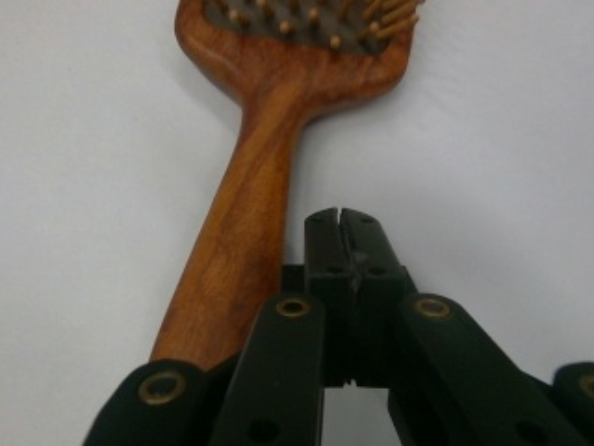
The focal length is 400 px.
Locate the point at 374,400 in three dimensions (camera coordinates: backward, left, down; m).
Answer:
(-0.099, -0.019, 0.044)

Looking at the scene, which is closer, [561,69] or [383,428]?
[383,428]

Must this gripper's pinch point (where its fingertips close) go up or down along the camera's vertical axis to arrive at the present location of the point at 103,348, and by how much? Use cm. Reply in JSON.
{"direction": "down", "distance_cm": 2.8}

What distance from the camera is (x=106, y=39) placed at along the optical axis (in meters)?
0.150

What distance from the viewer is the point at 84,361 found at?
0.354 ft

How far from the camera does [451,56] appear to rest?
0.532 ft

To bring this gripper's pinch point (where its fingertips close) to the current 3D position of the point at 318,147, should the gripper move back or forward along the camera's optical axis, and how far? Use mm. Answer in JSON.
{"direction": "forward", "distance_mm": 28}

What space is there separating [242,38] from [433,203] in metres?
0.085

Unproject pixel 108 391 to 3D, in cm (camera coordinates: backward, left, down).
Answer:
(-10.6, 4.9, 4.4)

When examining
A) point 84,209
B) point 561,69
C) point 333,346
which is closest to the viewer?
point 333,346

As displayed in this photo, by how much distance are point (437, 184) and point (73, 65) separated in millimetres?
136

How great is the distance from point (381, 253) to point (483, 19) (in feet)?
0.482

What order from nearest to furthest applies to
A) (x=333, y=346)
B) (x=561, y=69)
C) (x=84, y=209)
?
(x=333, y=346)
(x=84, y=209)
(x=561, y=69)

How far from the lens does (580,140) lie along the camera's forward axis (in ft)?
0.497

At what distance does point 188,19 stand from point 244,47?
22mm

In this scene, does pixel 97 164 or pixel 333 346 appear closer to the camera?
pixel 333 346

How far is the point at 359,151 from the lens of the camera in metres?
0.141

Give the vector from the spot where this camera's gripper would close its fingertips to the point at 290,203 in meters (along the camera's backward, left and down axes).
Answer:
(-0.019, 0.011, -0.013)

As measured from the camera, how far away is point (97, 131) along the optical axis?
0.443 ft

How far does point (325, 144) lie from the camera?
0.141 meters

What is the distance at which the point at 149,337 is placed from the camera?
0.112 metres

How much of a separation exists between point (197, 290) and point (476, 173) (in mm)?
104

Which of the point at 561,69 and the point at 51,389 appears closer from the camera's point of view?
the point at 51,389

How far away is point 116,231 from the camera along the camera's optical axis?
122 mm

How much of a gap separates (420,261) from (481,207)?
3.1 centimetres

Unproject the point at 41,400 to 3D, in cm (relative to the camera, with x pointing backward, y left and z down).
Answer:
(-10.4, 6.6, 4.6)

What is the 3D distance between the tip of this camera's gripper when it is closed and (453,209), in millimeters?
51
